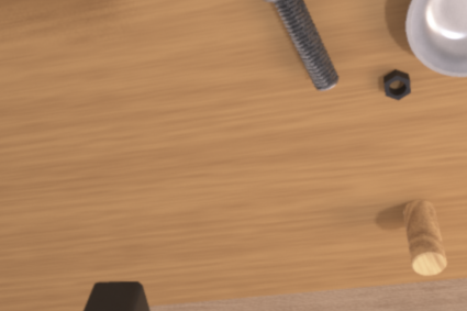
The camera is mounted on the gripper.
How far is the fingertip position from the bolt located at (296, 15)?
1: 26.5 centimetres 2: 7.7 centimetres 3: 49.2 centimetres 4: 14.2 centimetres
1
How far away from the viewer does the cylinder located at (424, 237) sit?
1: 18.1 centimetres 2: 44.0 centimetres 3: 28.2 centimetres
2
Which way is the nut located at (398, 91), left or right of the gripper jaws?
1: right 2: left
1
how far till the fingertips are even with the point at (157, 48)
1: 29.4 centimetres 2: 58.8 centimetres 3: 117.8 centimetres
1
